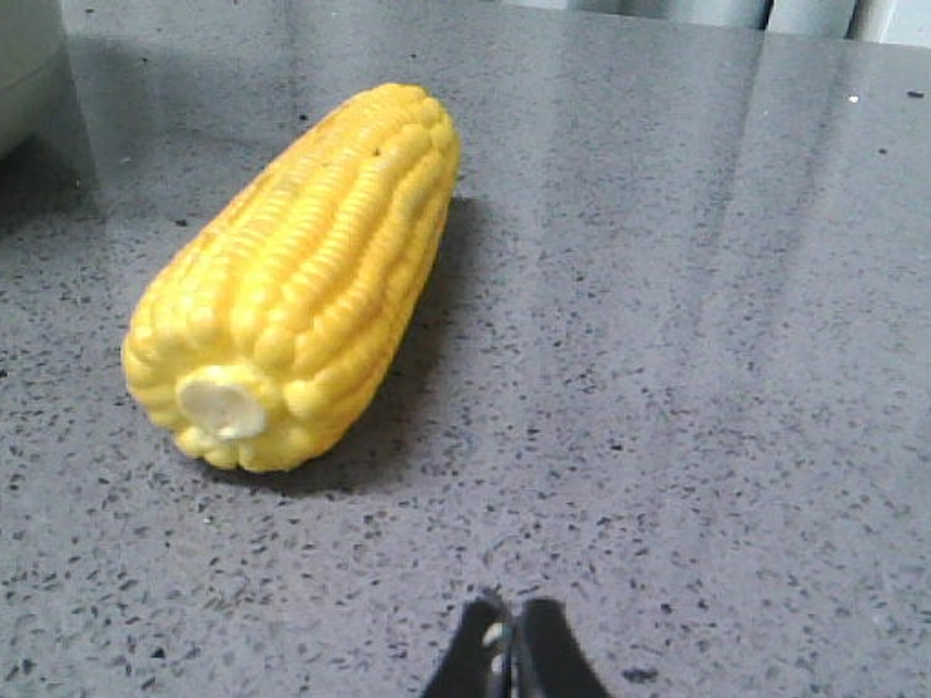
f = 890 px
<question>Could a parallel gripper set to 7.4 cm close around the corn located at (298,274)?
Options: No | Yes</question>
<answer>Yes</answer>
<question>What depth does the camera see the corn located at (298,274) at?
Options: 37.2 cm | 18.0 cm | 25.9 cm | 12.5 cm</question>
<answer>18.0 cm</answer>
